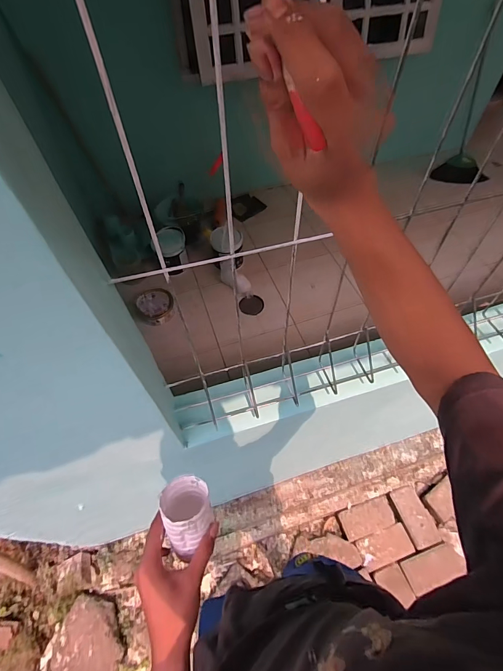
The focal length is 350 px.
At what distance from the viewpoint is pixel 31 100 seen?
1548 millimetres

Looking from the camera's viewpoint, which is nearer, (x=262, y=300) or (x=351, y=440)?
(x=351, y=440)

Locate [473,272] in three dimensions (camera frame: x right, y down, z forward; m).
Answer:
(0.542, -0.160, 0.838)

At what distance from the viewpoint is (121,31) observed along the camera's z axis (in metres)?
1.45

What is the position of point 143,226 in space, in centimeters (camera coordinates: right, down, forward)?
(-68.0, -69.8, 212.2)

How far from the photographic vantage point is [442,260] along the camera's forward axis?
77.8 cm

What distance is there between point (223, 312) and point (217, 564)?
3.729 feet

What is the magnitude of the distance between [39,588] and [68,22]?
2.33m

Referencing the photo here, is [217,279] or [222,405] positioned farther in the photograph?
[217,279]

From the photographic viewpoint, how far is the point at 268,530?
1.50 m

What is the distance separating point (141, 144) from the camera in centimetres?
182.3

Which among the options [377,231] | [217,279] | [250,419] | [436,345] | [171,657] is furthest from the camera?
[217,279]

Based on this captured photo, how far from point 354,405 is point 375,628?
1379 millimetres

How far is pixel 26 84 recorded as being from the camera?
1496 millimetres

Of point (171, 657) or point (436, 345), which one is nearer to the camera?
point (436, 345)

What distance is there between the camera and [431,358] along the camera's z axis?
1.131 ft

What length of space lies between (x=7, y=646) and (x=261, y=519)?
3.127ft

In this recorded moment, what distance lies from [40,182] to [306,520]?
1.56m

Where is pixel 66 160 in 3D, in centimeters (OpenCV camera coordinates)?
(-100.8, -96.4, 181.1)

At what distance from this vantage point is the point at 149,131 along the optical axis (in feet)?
5.88

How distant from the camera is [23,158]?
29.6cm

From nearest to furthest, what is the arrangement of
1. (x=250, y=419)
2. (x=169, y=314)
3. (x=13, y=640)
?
(x=250, y=419) → (x=13, y=640) → (x=169, y=314)

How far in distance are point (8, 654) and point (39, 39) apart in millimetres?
2380
